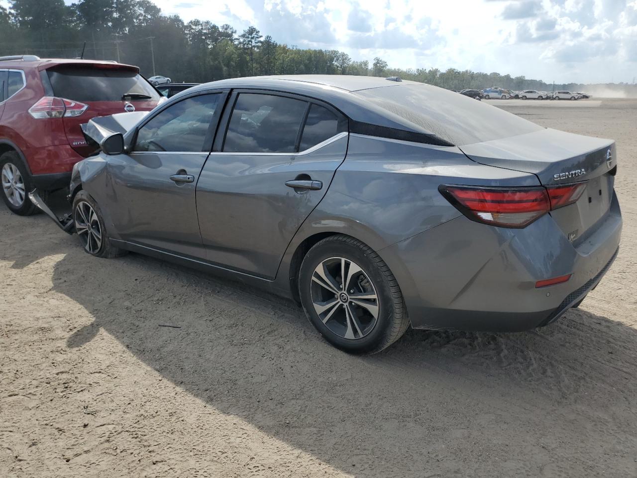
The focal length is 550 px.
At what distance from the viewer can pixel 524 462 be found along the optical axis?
2.53 m

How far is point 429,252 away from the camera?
2932mm

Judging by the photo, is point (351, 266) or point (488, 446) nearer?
point (488, 446)

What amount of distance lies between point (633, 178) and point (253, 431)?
8.39 metres

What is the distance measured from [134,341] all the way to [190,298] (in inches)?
29.6

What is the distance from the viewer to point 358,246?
3.22m

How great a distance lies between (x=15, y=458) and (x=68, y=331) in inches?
52.1

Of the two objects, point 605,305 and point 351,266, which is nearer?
point 351,266

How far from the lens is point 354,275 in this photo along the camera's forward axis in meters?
3.30

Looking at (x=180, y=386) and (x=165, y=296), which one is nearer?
(x=180, y=386)

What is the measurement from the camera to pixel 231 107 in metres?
4.01

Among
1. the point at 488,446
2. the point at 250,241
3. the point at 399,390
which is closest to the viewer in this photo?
the point at 488,446

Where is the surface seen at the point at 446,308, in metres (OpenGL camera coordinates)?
(0.69, -0.38, -3.00)

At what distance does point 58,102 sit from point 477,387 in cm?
557

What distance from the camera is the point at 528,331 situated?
379 centimetres

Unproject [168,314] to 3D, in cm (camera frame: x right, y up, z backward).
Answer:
(-112, -56, -413)

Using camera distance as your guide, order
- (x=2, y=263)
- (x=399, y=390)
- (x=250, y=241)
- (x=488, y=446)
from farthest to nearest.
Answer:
(x=2, y=263)
(x=250, y=241)
(x=399, y=390)
(x=488, y=446)

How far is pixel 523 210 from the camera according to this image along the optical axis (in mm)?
2750

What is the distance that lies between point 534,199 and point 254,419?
1.81m

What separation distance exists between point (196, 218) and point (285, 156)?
0.96 metres

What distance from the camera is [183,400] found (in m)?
3.06

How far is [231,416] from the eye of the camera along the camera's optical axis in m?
2.92

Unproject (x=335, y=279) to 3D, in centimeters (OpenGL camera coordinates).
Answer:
(11, -25, -344)
